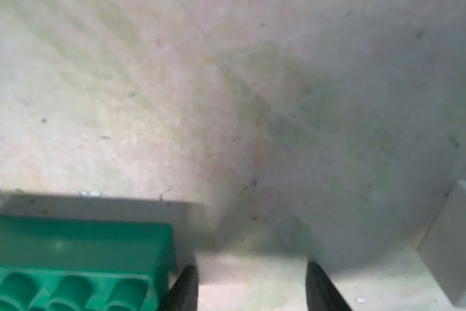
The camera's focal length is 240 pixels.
From the jaws, how far left or right is the green rectangular brick?
1. left 4.9cm
2. right 4.9cm
Answer:
1. left 4.9cm
